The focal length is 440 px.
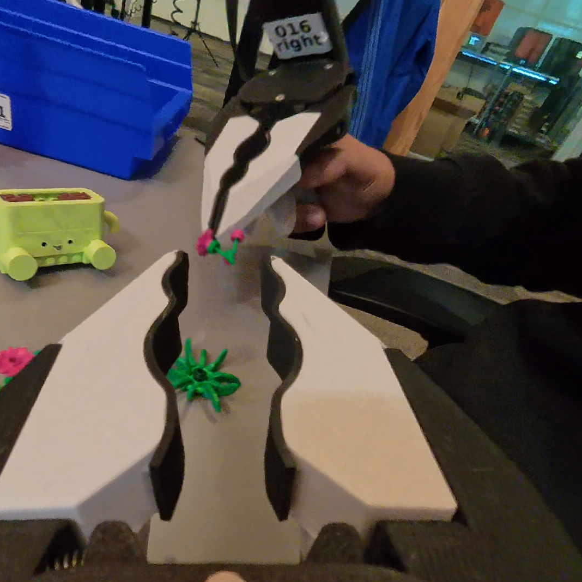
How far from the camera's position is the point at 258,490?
19.4 centimetres

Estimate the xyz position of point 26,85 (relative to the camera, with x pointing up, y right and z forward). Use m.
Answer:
(0.171, -0.223, 0.344)

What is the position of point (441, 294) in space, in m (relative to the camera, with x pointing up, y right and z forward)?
(-0.005, 0.140, 0.450)

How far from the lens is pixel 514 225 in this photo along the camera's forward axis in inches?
14.99

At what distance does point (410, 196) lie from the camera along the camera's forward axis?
0.362 meters

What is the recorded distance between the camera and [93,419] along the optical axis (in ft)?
0.237

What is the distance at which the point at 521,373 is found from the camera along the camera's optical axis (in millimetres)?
272

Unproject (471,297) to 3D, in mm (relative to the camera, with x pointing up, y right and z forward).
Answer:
(-8, 172, 463)

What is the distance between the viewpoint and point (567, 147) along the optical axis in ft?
11.836

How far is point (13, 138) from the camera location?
371mm

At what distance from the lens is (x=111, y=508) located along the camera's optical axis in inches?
2.41

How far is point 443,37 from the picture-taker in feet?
8.044
